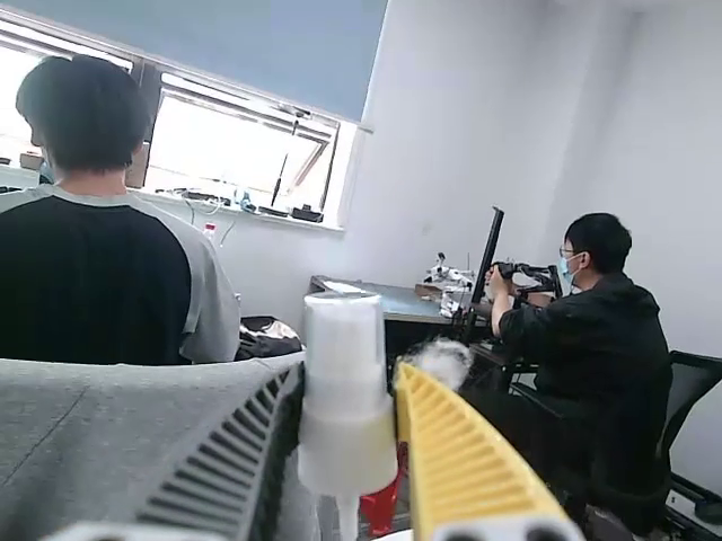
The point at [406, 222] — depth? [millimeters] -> About 2944 mm.
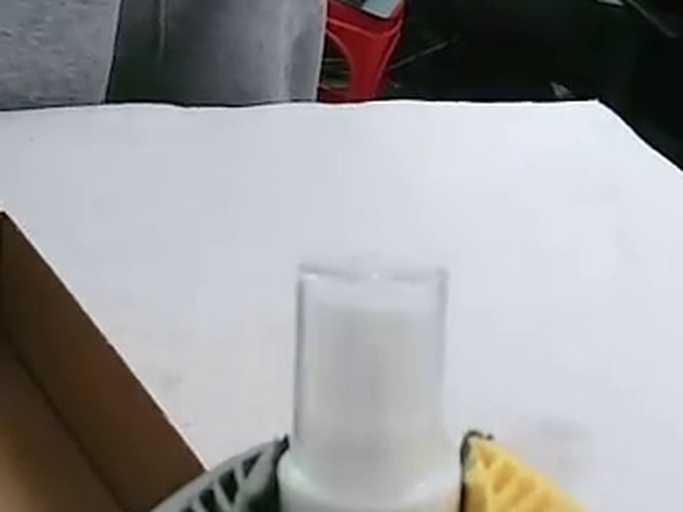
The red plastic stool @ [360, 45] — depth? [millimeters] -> About 1956 mm.
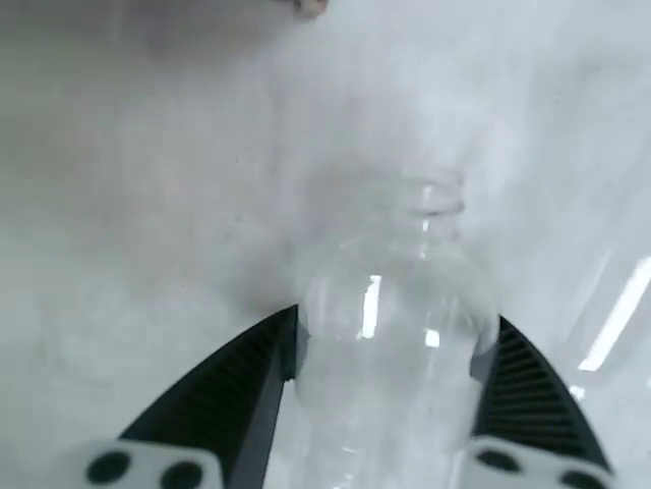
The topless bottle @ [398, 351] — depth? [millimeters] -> About 125 mm.
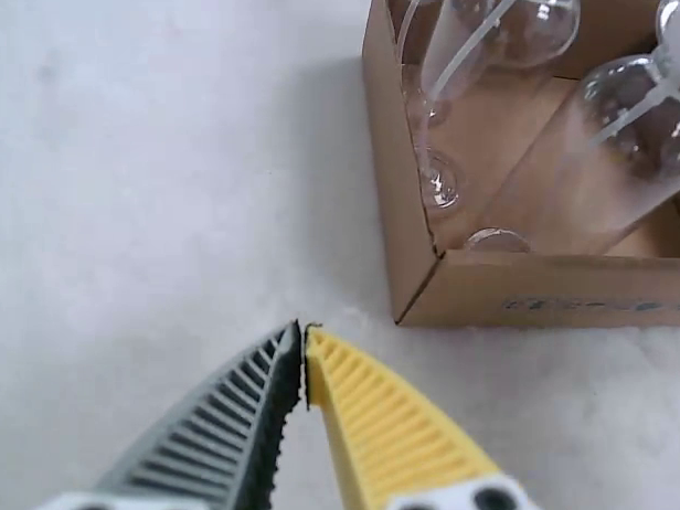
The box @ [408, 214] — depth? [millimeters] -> About 176 mm.
